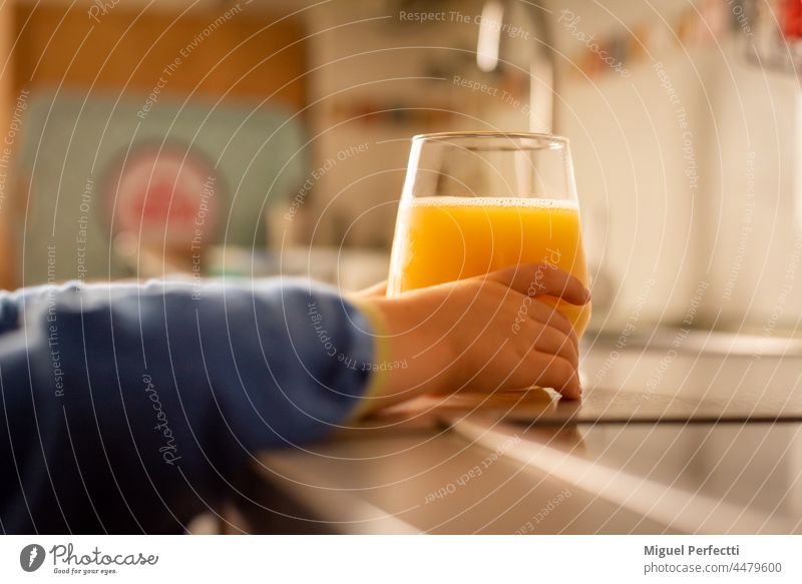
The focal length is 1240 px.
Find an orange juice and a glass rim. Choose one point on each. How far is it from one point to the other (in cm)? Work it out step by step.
Orange juice: pixel (486, 242), depth ≈ 54.5 cm
Glass rim: pixel (491, 134), depth ≈ 54.0 cm
Gap in the image plane ≈ 4.7 cm
Depth gap = 54.5 - 54.0 = 0.5 cm
Distance = √(gap in the image plane² + depth gap²) = √(4.7² + 0.5²) = 4.7 cm
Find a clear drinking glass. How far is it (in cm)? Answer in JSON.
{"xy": [488, 210], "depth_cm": 54.4}
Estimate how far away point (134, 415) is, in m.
0.427
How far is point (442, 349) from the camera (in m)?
0.496
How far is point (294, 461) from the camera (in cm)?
43.1
